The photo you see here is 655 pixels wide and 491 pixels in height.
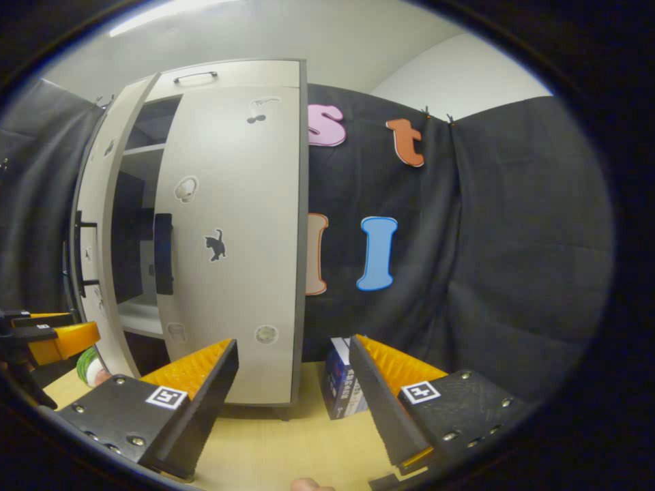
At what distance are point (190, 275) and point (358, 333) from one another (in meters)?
0.67

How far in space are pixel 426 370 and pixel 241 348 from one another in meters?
0.36

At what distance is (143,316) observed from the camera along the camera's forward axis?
14.46 inches

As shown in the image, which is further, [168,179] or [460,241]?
[460,241]

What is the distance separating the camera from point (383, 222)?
76.8 centimetres

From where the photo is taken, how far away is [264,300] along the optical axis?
348 millimetres

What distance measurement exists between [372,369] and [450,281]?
2.735ft

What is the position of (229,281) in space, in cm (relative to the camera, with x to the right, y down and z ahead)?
(-16.1, 7.0, 33.2)

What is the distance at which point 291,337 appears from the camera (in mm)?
364

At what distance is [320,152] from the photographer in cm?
72.8

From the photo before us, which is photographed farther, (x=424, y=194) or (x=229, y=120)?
(x=424, y=194)

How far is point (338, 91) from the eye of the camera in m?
0.76

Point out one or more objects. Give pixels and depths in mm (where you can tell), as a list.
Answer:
- blue box (340,382): 421 mm
- table (275,443)

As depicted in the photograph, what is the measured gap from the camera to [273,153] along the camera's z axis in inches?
13.59

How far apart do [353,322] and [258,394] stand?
482 millimetres

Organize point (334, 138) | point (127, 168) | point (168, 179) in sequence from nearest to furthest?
point (168, 179) < point (127, 168) < point (334, 138)

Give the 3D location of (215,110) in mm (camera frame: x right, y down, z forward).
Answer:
(-204, -311, 314)

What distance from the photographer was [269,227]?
34.7 cm
